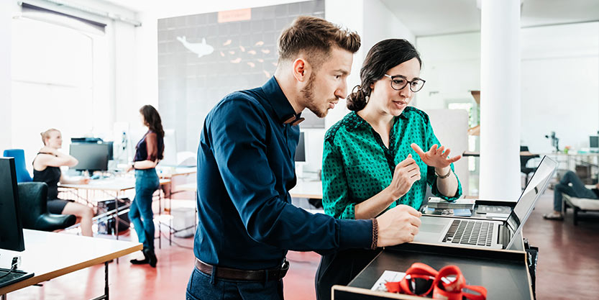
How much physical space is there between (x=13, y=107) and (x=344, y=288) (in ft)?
23.7

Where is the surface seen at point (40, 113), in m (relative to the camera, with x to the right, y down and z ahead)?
(-4.10, -0.58, 7.05)

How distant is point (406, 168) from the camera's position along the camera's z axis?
1.30m

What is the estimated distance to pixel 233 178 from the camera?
3.25 ft

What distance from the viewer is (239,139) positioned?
1.00 meters

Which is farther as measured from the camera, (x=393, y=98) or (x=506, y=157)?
(x=506, y=157)

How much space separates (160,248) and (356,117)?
13.1 feet

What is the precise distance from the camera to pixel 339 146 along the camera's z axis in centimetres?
154

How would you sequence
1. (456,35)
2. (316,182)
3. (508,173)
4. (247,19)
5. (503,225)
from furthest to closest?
(456,35) → (247,19) → (316,182) → (508,173) → (503,225)

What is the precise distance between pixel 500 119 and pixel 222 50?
4.78 metres

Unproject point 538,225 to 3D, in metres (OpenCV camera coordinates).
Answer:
(3.33, 1.05, 6.19)

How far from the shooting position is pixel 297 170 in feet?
17.0

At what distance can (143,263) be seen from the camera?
14.5 feet

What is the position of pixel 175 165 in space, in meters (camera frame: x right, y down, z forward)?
(-1.63, 0.20, 5.82)

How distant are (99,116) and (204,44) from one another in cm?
235

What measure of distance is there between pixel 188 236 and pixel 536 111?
10411 mm

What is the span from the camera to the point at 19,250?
1.51 m

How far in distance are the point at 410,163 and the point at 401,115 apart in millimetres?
486

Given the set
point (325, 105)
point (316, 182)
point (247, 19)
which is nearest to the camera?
point (325, 105)

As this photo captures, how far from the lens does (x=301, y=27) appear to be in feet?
3.72

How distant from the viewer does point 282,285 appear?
1.30 metres

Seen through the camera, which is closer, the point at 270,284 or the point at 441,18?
the point at 270,284
